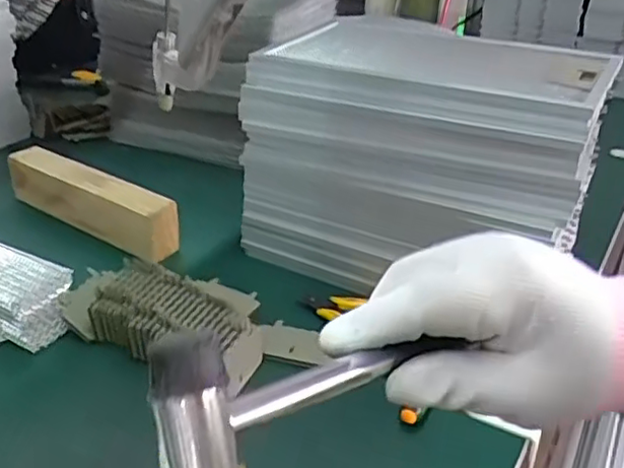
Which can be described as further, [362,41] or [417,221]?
[362,41]

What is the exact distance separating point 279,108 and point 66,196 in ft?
1.02

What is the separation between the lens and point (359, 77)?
618mm

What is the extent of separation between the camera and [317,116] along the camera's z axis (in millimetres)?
654

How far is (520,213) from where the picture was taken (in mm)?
604

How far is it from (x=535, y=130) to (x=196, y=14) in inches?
12.80

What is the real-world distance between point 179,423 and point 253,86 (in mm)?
520

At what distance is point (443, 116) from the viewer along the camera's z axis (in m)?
0.59

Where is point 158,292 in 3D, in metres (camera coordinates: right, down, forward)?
(-0.146, 0.056, 0.628)

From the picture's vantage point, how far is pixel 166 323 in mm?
586

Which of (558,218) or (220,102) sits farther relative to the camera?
(220,102)

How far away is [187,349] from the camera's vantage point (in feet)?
0.64

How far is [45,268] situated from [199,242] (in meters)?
0.20

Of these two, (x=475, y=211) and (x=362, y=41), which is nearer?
(x=475, y=211)

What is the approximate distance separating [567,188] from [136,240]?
1.522ft

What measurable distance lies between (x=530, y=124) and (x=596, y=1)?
0.92m

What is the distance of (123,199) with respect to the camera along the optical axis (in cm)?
76.5

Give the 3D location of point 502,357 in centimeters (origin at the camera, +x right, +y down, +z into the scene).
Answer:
(7.5, 4.9, 26.4)

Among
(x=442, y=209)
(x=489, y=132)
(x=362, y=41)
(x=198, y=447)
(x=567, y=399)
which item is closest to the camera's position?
(x=198, y=447)

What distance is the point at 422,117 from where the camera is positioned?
0.60 metres

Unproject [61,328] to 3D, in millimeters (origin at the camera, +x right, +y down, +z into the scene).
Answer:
(-242, 91, 633)

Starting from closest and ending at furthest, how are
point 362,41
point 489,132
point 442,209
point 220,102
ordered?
point 489,132, point 442,209, point 362,41, point 220,102

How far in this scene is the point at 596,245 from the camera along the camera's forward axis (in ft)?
4.08
